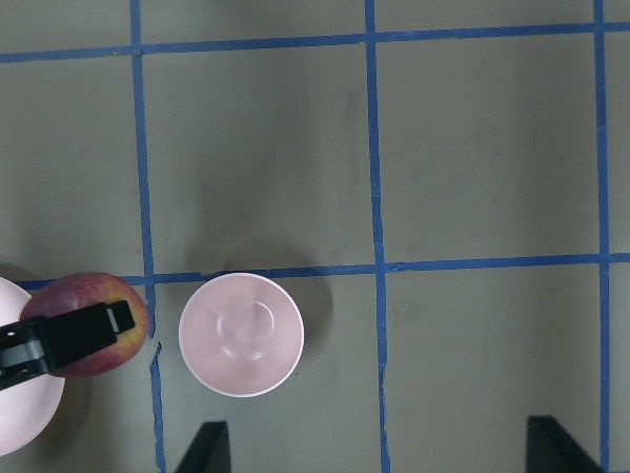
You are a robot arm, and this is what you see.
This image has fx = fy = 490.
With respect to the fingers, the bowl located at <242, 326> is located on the left.
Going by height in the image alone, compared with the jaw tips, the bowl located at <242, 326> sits higher.
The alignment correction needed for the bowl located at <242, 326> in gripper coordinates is 12 cm left and 6 cm down.
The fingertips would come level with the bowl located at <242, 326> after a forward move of 35 cm.
